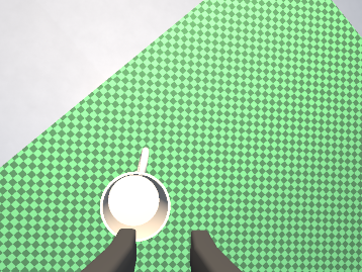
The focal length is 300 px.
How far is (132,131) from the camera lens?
19.11 inches

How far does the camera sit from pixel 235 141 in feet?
1.69

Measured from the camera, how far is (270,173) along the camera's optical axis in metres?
0.52

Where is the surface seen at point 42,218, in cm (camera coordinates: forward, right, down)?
(44.2, -21.1, 12.8)

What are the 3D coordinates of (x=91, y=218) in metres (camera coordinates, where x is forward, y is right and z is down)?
(0.454, -0.140, 0.131)

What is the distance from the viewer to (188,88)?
512 millimetres

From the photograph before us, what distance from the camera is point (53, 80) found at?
1202 mm

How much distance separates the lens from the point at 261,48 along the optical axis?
546 mm

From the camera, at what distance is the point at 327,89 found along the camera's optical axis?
55.7cm

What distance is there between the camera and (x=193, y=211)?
1.587ft
